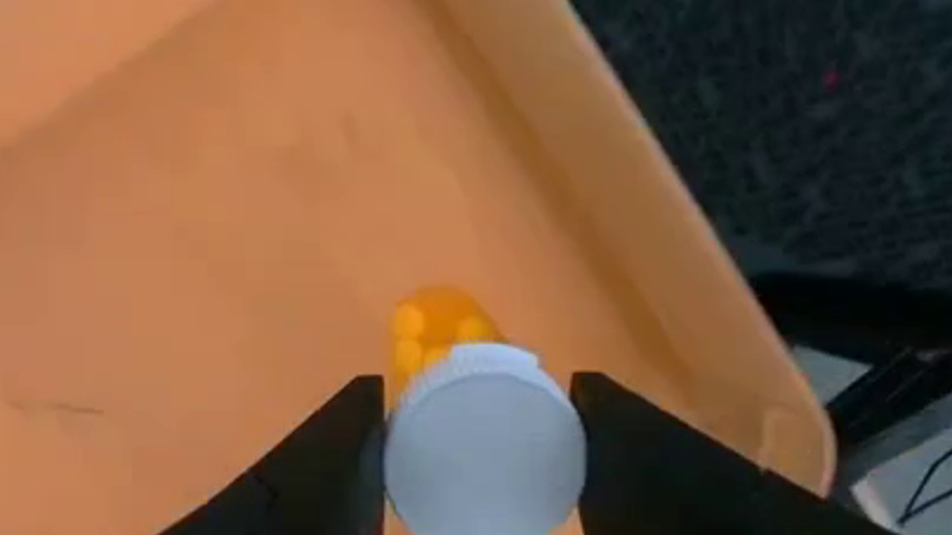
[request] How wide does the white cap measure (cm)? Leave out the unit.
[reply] 2.5
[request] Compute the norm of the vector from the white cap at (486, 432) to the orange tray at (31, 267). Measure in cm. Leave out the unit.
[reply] 15.9
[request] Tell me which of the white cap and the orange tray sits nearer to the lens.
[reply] white cap
